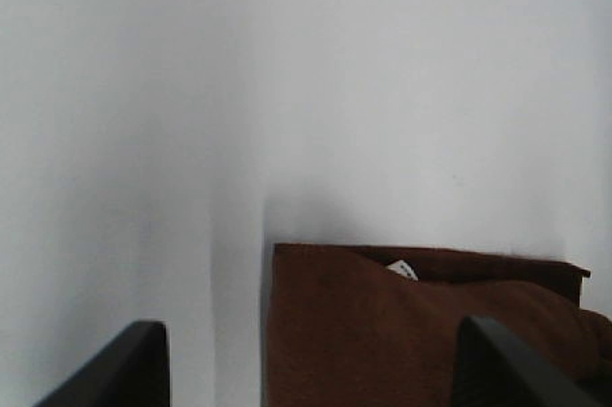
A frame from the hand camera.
The small white tag at (398,267) lies roughly 181 mm from the fingertips.
